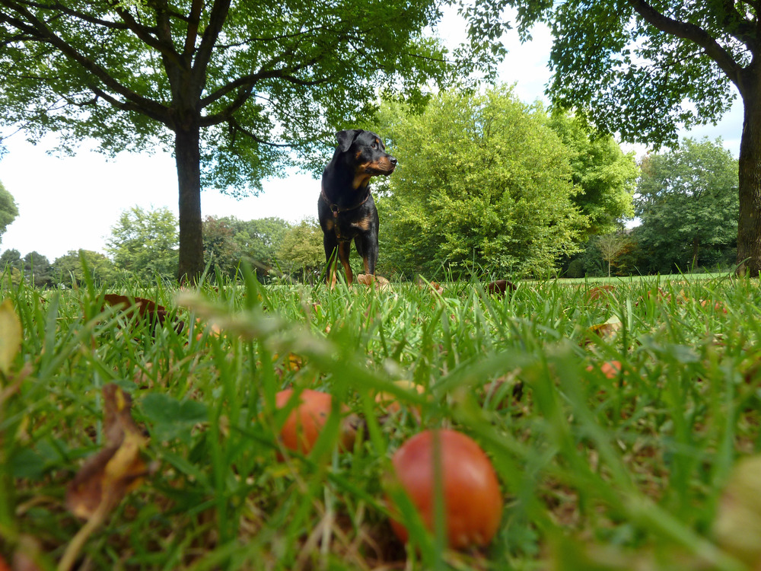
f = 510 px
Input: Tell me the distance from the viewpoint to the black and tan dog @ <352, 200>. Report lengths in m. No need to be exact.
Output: roughly 2.53 m
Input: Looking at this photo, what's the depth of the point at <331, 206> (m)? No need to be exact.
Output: roughly 2.54 m
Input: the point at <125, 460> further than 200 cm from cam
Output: no
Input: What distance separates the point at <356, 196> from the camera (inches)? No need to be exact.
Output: roughly 99 in
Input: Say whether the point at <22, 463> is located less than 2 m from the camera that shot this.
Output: yes
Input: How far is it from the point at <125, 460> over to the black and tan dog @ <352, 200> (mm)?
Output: roughly 1887 mm
